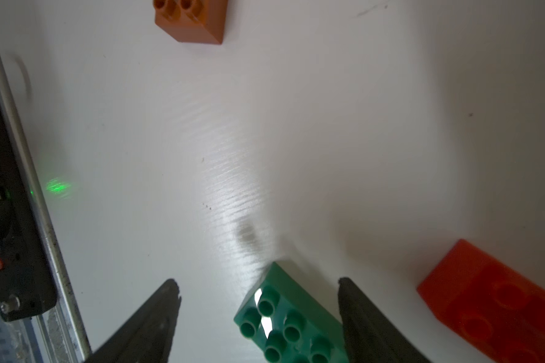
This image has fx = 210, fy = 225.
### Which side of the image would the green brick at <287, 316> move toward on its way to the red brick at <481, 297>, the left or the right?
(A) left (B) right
(B) right

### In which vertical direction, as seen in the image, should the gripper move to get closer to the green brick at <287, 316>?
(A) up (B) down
(B) down

